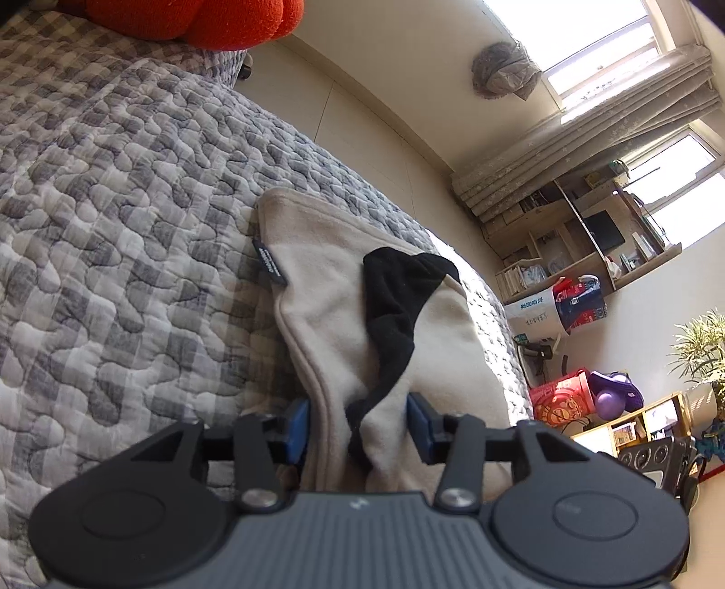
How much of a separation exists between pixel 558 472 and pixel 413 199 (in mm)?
1730

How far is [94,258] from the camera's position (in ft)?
0.42

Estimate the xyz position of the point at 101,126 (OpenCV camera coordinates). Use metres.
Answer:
(-0.172, -0.129, 0.150)

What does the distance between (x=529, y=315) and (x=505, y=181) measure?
947 mm

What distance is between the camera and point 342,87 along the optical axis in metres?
1.74

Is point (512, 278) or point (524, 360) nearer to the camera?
point (524, 360)

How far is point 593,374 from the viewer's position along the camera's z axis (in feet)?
4.52

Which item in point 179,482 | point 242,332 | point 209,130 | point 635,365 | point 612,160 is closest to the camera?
point 179,482

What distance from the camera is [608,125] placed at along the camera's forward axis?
1.49 metres

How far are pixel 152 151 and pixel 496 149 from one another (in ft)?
7.94

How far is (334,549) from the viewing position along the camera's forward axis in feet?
0.16

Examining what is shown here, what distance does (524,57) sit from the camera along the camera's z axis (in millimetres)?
1439

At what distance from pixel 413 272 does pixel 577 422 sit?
176.8 cm

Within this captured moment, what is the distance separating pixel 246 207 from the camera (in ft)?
0.74

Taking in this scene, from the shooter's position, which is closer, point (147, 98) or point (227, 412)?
point (227, 412)

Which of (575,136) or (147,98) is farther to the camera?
(575,136)

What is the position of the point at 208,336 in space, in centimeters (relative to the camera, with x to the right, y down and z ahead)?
(-7.7, 0.9, 16.3)

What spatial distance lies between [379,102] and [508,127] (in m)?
0.91

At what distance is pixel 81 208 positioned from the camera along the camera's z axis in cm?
12.8

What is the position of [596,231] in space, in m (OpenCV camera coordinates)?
(1.735, -0.634, 1.943)

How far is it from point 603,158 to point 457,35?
1397mm

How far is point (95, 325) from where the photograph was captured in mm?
120

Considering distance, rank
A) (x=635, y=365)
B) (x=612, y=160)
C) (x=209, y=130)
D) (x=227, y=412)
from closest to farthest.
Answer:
(x=227, y=412) → (x=209, y=130) → (x=635, y=365) → (x=612, y=160)
